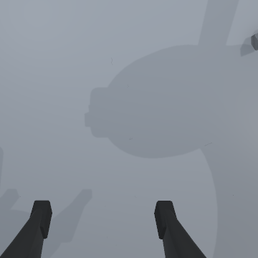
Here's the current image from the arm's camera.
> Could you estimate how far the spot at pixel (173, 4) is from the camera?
About 0.135 m
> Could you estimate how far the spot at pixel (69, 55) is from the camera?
About 0.144 m
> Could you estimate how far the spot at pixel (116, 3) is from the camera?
About 0.131 m
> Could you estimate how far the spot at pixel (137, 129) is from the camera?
About 0.185 m
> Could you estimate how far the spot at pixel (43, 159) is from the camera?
About 0.193 m
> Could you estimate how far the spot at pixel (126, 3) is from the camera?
About 0.132 m
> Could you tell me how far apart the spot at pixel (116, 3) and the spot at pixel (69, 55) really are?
About 0.042 m
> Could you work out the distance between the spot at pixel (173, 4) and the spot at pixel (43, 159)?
About 0.151 m
